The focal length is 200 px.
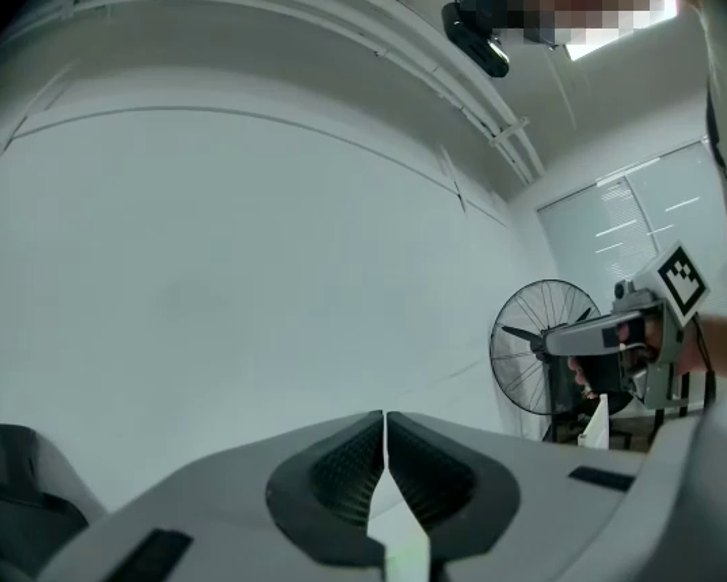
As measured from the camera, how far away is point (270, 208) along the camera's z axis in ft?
1.919

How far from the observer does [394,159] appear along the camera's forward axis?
0.998 m

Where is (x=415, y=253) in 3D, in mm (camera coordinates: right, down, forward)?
(223, -166, 860)

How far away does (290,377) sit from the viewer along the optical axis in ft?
1.574

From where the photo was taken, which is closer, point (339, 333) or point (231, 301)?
point (231, 301)

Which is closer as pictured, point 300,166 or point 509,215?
point 300,166

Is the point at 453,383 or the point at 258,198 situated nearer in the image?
the point at 258,198

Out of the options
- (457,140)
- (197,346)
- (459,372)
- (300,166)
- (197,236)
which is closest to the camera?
(197,346)

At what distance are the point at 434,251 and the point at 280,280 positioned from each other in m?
0.707

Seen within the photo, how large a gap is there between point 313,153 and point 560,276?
8.062ft

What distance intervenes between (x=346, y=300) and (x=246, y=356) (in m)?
0.318

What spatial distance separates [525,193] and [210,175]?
2842mm

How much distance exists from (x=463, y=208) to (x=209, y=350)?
1538mm

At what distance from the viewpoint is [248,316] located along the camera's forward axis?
47.6cm

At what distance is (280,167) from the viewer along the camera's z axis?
63.9 cm

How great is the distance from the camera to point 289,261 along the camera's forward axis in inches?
22.52

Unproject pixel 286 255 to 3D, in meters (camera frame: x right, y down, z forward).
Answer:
(-0.219, -0.102, 0.572)

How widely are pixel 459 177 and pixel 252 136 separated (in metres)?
1.506

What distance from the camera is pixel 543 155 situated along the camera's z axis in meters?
1.637

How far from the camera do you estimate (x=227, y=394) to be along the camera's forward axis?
0.396m

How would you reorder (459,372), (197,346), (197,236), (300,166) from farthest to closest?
(459,372), (300,166), (197,236), (197,346)

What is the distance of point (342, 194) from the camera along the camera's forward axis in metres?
0.742

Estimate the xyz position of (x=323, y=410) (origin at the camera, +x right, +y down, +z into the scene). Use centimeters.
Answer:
(-11.1, 31.4, 48.9)
